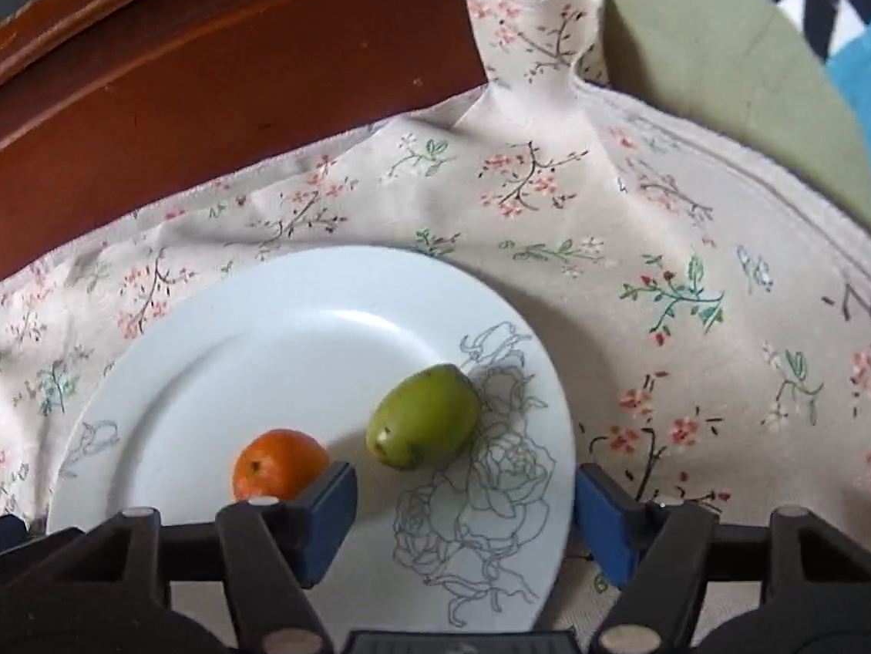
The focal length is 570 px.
Is the green fruit located at (x=427, y=418) too wide to fit between the fingers when they open to 2 cm?
yes
The flowered cloth located at (x=748, y=359) is fixed in place; which horizontal direction should the white plate located at (x=298, y=341) be shifted to reach it?
right
Would a person carrying the green fruit located at (x=427, y=418) over to the flowered cloth located at (x=748, y=359) have to move it toward the right or the left side of the photo?
right
